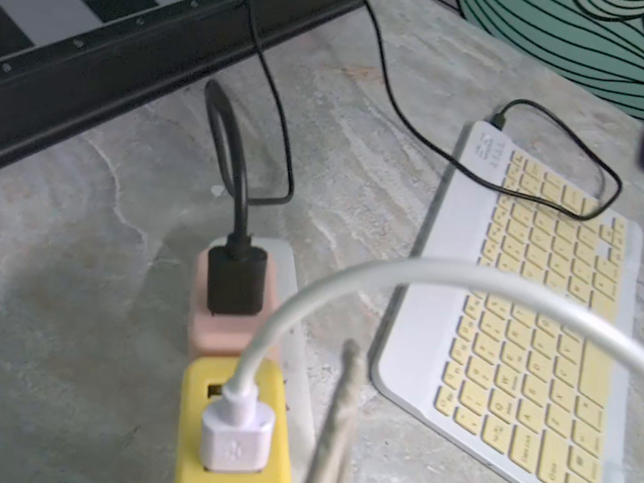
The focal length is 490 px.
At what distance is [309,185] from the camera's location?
31.9 centimetres

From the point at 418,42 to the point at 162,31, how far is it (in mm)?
249

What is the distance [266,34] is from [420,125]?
0.128 meters

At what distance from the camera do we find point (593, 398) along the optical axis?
31.5 centimetres

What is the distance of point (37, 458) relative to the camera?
171mm

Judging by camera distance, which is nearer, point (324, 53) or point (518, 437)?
point (518, 437)

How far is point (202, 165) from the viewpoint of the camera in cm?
29.2

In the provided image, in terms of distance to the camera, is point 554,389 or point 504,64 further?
point 504,64

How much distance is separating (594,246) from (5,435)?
1.294 feet

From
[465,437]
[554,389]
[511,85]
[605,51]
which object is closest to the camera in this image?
[465,437]

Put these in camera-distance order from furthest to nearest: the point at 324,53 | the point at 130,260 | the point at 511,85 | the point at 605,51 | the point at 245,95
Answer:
the point at 605,51 → the point at 511,85 → the point at 324,53 → the point at 245,95 → the point at 130,260

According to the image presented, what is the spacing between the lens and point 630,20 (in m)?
0.570

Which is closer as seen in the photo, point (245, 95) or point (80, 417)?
point (80, 417)

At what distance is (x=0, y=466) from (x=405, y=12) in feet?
1.489

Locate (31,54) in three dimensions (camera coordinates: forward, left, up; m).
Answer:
(0.231, 0.140, 0.084)

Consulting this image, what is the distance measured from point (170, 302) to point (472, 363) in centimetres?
17.1

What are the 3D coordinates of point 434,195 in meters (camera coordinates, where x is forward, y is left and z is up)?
(0.364, -0.072, 0.026)

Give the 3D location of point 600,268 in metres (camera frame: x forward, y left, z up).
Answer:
(0.386, -0.188, -0.022)

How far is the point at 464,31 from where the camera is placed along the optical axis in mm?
506

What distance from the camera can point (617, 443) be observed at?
304 mm

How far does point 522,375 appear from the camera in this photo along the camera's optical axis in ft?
0.994

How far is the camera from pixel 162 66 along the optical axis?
0.967 feet

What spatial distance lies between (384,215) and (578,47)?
372 mm
